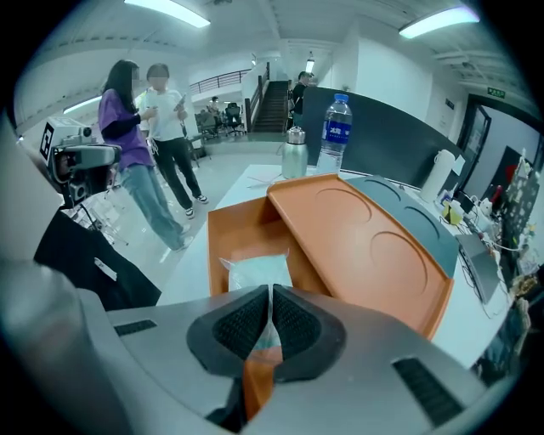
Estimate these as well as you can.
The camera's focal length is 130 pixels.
farther from viewpoint the orange box located at (223,242) vs the raised lid located at (357,239) = orange box
the point at (209,133) z distance from camera (cm) = 323.7
the point at (180,214) depth from viewpoint (cm) = 138.9
range offset the point at (258,172) behind the point at (314,114) (cm) = 12.1
the point at (254,139) depth (from camera) (cm) = 310.1
the raised lid located at (357,239) / the orange box located at (223,242) distance (cm) = 18.8
